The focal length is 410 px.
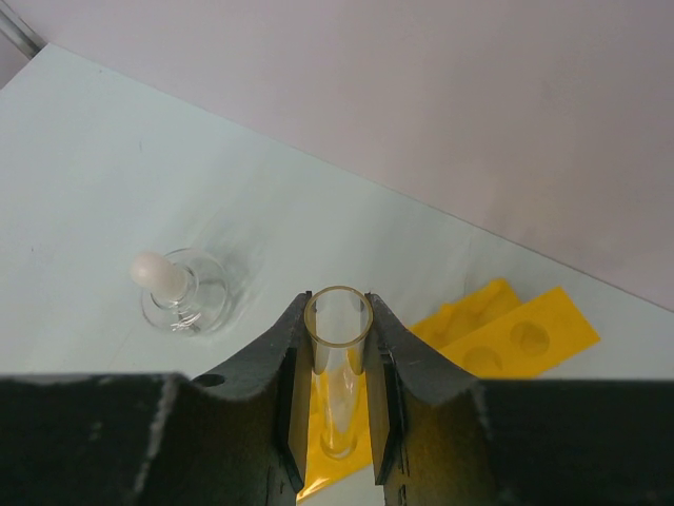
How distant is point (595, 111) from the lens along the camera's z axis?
0.671 feet

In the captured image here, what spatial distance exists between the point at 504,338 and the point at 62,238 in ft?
1.51

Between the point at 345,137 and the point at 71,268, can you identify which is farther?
the point at 71,268

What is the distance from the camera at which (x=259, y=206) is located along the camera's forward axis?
425 mm

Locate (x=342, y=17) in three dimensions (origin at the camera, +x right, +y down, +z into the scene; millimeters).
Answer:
(1, -141, 242)

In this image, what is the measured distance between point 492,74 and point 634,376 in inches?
9.87

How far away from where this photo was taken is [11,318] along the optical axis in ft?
1.39

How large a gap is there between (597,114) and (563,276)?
0.17 meters

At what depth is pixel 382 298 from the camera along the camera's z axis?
364 millimetres

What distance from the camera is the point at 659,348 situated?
12.29 inches

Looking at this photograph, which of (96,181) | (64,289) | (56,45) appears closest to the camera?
(64,289)

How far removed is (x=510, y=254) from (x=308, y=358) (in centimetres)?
31.4

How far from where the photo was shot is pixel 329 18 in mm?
249

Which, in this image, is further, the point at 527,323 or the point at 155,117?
the point at 155,117

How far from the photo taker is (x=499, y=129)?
0.826 ft

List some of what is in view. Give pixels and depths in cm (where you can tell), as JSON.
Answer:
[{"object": "clear tube", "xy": [337, 392]}, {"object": "yellow rack", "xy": [531, 338], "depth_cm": 24.4}]

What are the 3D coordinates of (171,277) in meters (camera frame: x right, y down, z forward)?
(-0.129, 0.017, 0.311)

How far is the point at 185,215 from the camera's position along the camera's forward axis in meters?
0.44
